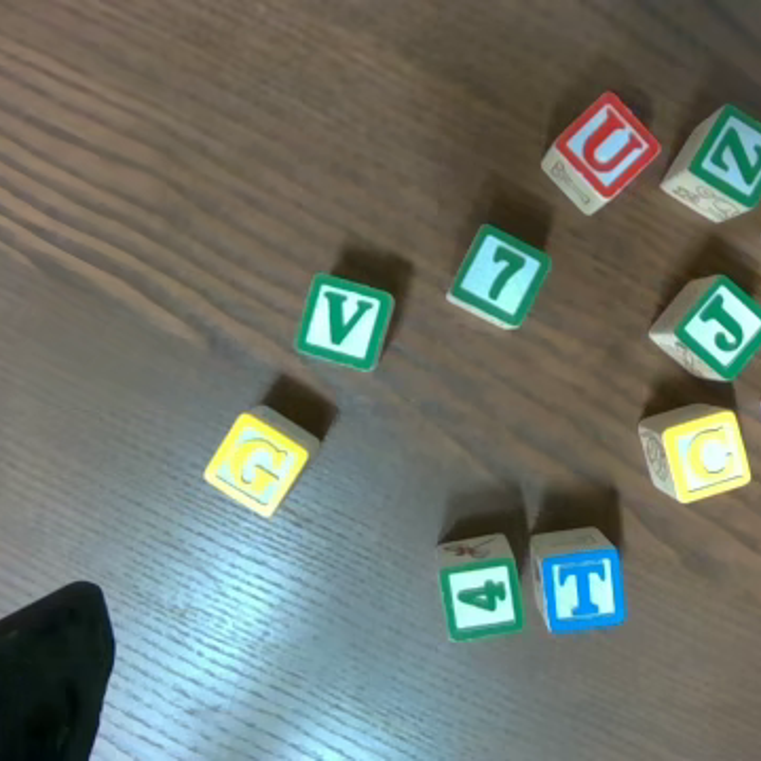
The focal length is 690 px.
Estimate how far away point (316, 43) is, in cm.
27.8
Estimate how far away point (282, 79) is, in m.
0.279
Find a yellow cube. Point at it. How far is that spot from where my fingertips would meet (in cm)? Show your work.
Where the fingertips would meet: at (435, 624), depth ≈ 9.5 cm
Yellow cube: at (265, 451), depth ≈ 25.6 cm
Forward = object depth − fingertip depth = 25.6 − 9.5 = 16.1 cm
Right of the fingertips ≈ -6.5 cm
Down from the fingertips ≈ -0.8 cm
Total distance = √(forward² + right² + down²) = √(16.1² + (-6.5)² + (-0.8)²) = 17.4 cm
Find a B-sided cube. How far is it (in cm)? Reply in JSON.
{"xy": [713, 328], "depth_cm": 25.9}
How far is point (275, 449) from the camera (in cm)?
25.6
